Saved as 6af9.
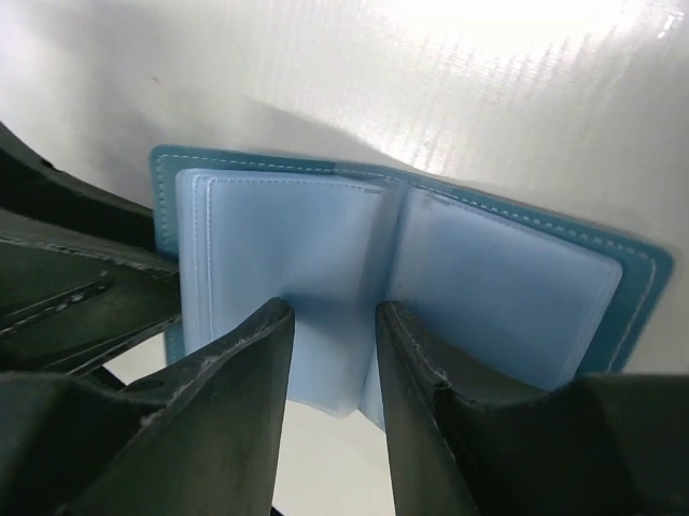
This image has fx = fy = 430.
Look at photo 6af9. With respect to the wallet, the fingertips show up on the left side of the frame.
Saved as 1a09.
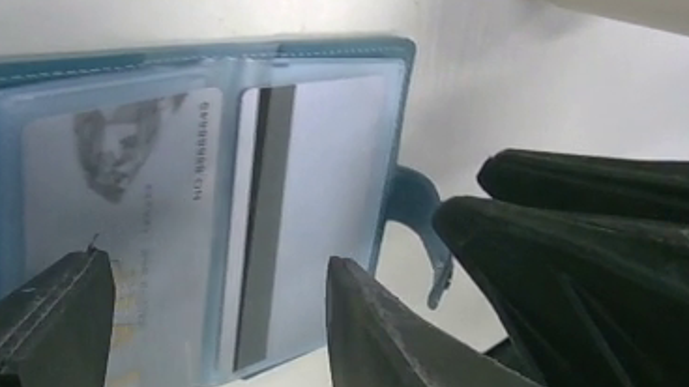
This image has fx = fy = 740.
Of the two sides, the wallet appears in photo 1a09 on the left.
